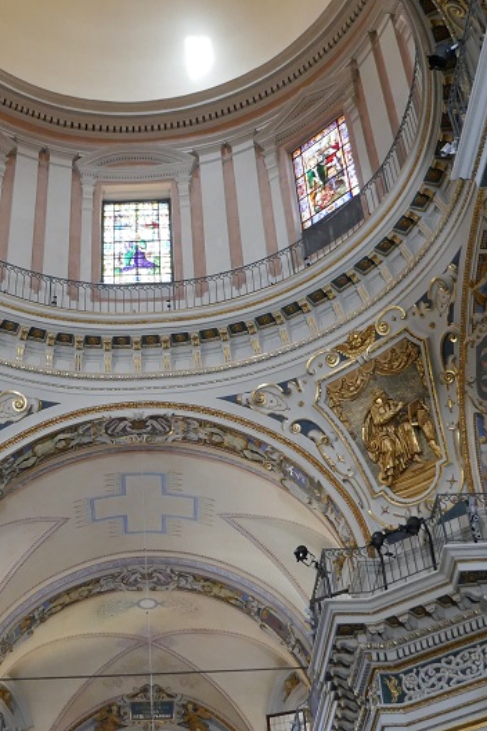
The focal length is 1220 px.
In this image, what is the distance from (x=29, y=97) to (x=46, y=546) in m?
6.98

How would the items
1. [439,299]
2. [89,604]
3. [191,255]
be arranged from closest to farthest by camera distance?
[439,299]
[191,255]
[89,604]

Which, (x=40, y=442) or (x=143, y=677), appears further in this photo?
(x=143, y=677)

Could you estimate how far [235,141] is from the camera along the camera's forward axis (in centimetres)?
1886

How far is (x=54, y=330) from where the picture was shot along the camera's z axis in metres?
16.4

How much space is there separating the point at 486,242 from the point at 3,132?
786 cm

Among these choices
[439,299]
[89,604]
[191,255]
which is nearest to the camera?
[439,299]

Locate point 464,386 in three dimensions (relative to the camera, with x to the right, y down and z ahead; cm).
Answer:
(270, 27, 1524)

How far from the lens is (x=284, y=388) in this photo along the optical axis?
16324mm

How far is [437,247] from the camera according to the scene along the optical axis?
14994mm

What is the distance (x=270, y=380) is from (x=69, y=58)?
21.8 ft

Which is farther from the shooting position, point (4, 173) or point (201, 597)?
point (201, 597)

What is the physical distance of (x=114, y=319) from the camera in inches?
660

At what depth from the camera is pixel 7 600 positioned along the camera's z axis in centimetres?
1941

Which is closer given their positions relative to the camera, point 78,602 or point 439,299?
point 439,299

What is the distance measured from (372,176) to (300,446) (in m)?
3.67

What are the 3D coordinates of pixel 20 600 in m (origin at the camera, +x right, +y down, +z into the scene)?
(-3.68, 3.87, 19.72)

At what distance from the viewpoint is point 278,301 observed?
16356 mm

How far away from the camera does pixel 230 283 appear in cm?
1736

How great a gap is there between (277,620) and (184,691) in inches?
187

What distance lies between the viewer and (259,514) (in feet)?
60.7

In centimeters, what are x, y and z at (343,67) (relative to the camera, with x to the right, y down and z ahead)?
(140, -421, 1758)

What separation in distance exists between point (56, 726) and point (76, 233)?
34.5 feet
